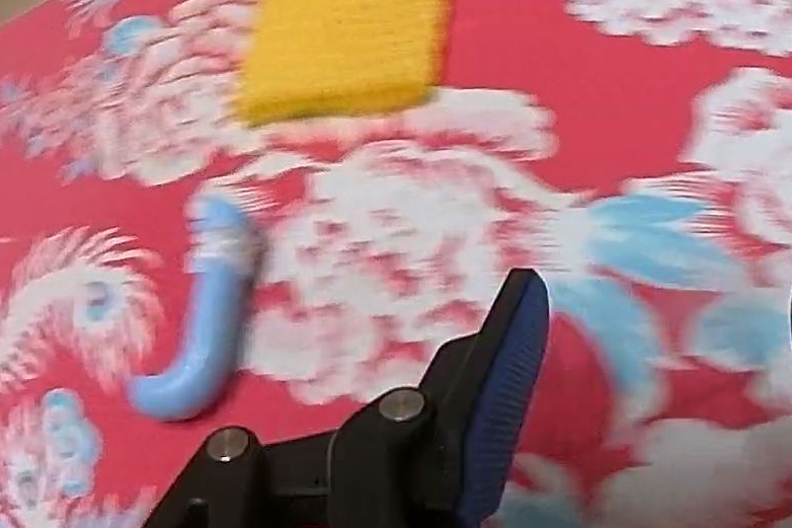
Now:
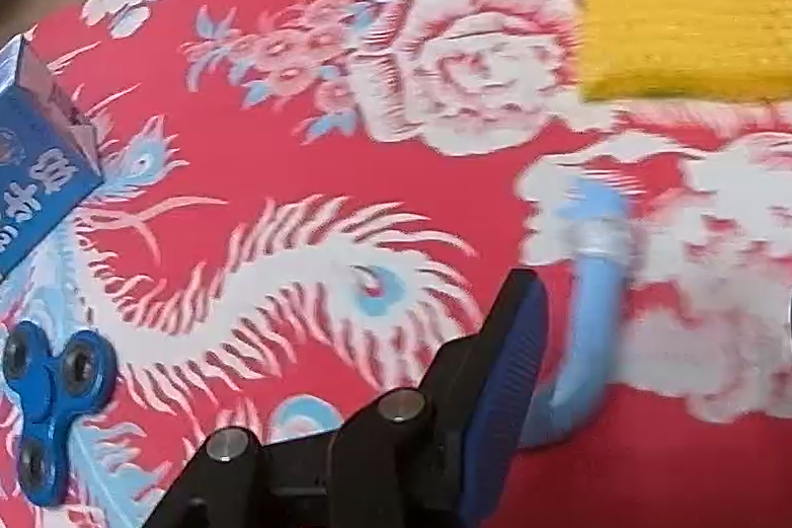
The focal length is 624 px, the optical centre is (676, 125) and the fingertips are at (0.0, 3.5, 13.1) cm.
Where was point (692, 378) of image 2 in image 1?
[294, 365]
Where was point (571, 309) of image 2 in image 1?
[191, 308]
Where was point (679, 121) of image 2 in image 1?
[313, 137]
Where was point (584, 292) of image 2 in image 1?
[203, 293]
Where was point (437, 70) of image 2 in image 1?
[151, 113]
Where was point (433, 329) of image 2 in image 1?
[129, 329]
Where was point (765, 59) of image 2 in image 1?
[382, 72]
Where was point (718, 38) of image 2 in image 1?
[348, 57]
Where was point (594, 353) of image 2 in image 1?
[205, 345]
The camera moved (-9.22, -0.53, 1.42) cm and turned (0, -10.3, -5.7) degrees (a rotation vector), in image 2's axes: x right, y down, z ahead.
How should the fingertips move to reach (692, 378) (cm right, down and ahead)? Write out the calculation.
Match in image 1: (294, 365)
Lens distortion: too large to triangulate
Depth by eye ~ 15.0 cm
Right of the camera ~ 0.4 cm
Down from the camera ~ 6.4 cm
From the fingertips = (right, down, depth) - fingertips = (0.4, 6.4, 15.0) - (0.0, 3.5, 13.1) = (0.4, 2.9, 1.9) cm
Between the fingers? no
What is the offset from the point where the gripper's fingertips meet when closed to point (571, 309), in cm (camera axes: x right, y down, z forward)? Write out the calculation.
Match in image 1: (191, 308)
Lens distortion: too large to triangulate
Depth by eye ~ 14.4 cm
Right of the camera ~ -2.5 cm
Down from the camera ~ 4.4 cm
From the fingertips = (right, down, depth) - fingertips = (-2.5, 4.4, 14.4) - (0.0, 3.5, 13.1) = (-2.5, 0.9, 1.3) cm
Between the fingers? maybe
